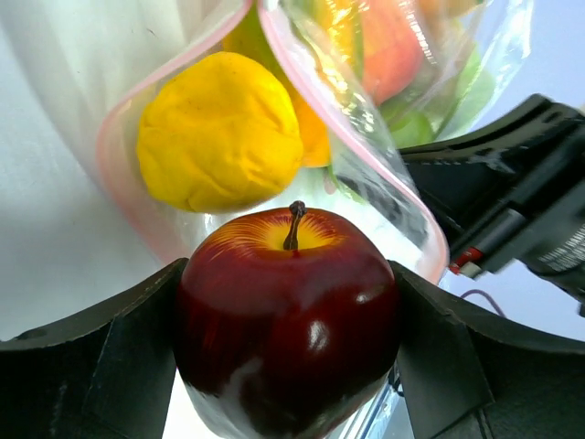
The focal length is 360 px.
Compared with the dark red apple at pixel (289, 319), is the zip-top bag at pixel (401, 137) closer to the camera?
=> no
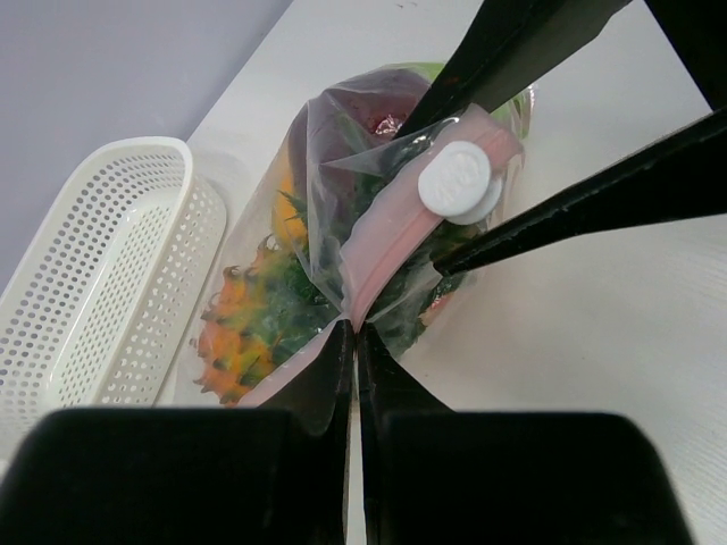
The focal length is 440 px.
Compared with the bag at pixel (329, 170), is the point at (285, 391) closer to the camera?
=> yes
